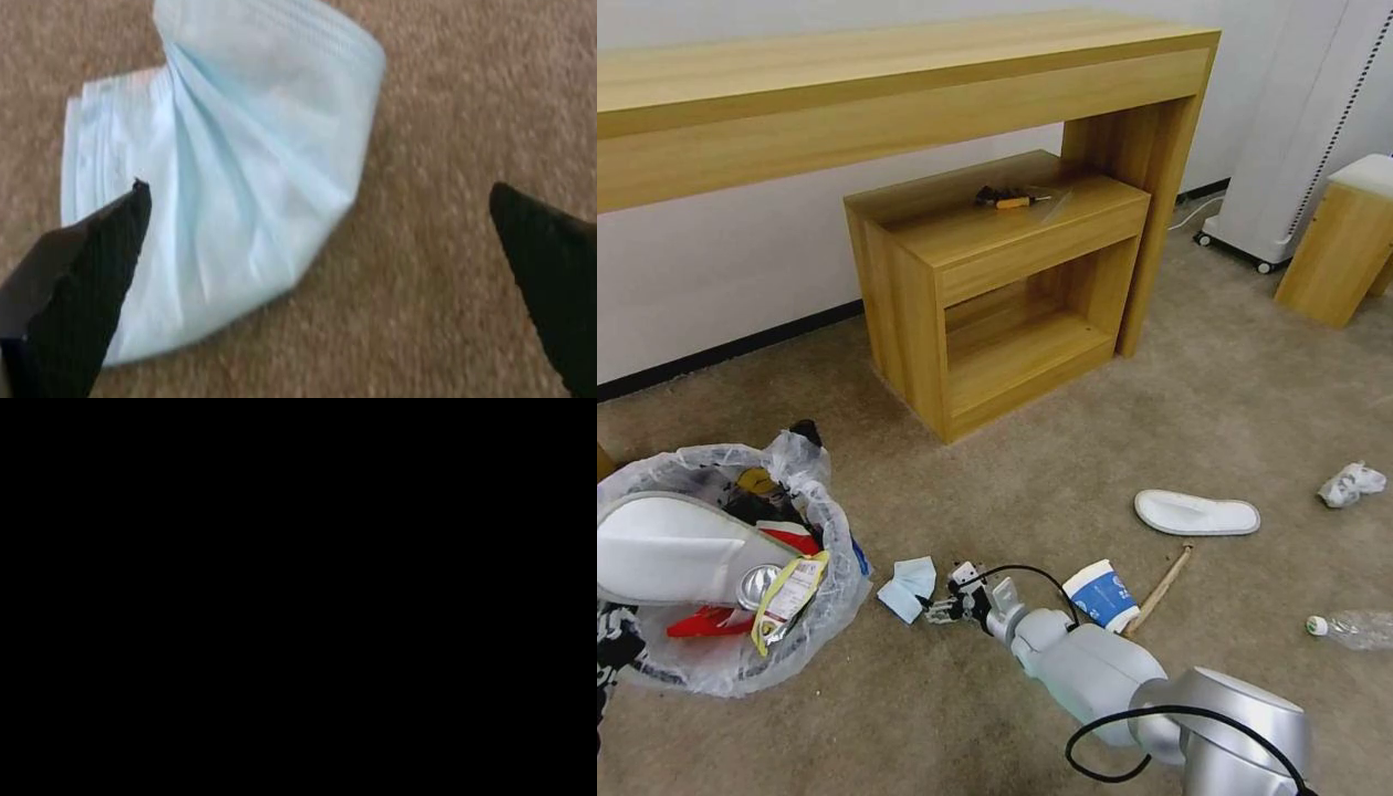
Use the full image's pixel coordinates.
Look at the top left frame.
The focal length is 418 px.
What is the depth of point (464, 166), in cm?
16.0
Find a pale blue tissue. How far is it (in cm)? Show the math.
Pixel: (236, 174)
Edges: (67, 101), (326, 240)
Size in pixels = √((326 - 67)² + (240 - 101)²) = 294 px
Real size ≈ 11.2 cm
Depth = focal length × real size / size in pixels = 418 × 11.2 / 294 = 15.9 cm
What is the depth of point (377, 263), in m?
0.14
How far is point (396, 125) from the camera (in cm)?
17.1
